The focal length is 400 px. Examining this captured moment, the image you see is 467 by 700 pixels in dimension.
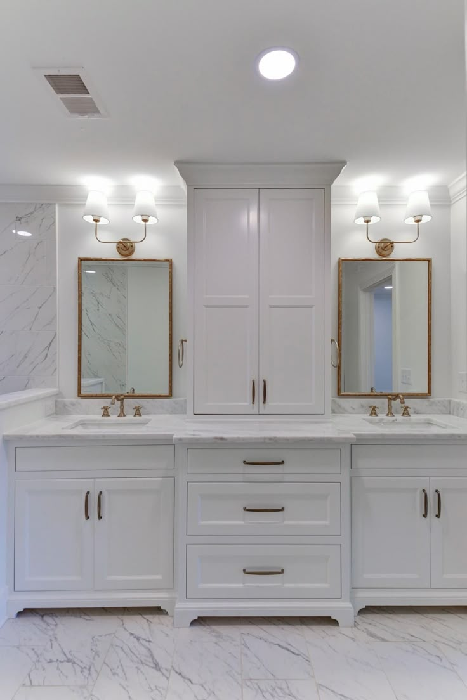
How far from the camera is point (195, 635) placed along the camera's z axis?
1840 millimetres

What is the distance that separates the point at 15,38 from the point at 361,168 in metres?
1.76

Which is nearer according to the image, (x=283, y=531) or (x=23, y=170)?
(x=283, y=531)

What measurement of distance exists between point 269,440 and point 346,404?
88 centimetres

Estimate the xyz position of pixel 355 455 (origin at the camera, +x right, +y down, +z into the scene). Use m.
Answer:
(0.62, 0.54, 2.03)

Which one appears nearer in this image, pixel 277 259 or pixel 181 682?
pixel 181 682

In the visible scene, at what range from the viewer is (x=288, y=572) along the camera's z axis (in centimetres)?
194

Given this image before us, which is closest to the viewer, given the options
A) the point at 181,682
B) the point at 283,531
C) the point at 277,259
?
the point at 181,682

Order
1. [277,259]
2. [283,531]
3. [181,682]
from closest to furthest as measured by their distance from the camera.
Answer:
[181,682]
[283,531]
[277,259]

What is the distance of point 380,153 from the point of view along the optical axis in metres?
2.12

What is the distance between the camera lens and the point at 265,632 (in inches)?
73.5

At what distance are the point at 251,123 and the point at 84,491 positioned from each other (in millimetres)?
1954

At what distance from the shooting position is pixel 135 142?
6.61 ft

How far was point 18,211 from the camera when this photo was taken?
259 cm

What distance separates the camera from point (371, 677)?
1.60m

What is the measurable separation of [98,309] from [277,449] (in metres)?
1.47

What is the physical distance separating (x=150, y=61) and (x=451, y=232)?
82.3 inches

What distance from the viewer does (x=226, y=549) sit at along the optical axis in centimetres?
193

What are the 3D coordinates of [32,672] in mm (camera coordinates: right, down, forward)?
(-820, 1314, 1624)

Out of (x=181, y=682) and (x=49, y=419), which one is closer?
(x=181, y=682)

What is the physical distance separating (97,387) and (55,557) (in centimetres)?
100

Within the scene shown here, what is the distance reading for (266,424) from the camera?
2.24 m

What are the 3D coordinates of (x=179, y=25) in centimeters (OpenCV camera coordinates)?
(-18, -106, 130)
